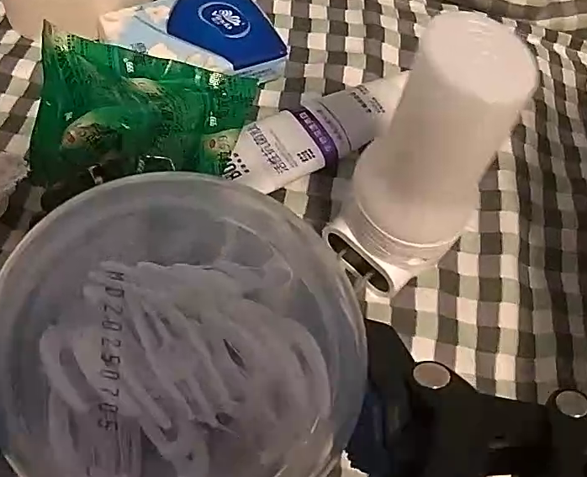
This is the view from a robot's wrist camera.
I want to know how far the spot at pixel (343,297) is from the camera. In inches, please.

approx. 3.6 inches

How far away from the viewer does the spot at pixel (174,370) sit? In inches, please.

approx. 3.0 inches

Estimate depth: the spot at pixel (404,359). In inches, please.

approx. 3.8 inches

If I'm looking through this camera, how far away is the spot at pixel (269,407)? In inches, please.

approx. 3.2 inches

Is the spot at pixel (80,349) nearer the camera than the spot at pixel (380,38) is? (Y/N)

Y

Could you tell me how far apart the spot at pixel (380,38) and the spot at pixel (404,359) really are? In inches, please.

approx. 7.5 inches

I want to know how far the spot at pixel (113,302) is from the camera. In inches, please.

approx. 3.1 inches

